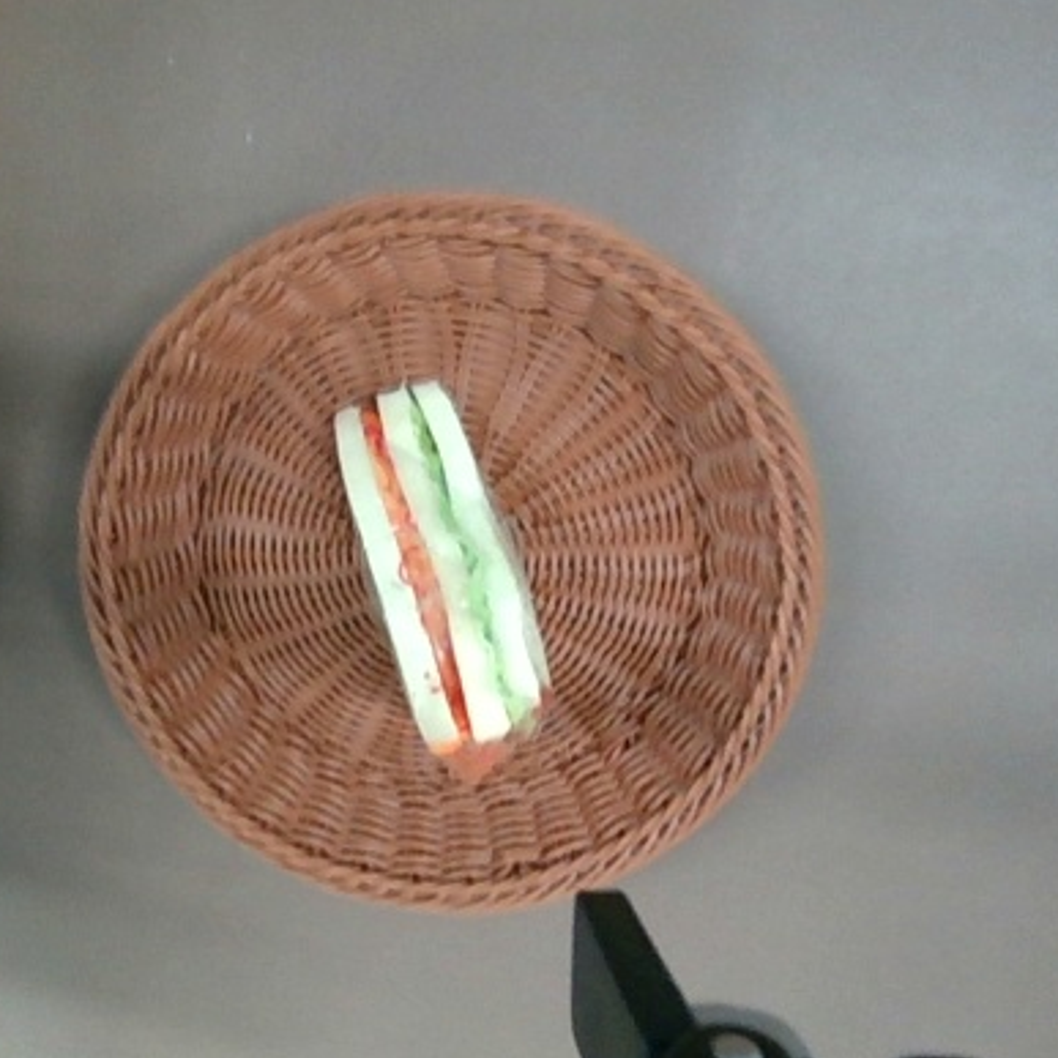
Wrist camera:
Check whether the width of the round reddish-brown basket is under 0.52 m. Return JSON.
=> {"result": true}
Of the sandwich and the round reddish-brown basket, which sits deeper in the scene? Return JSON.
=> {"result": "round reddish-brown basket"}
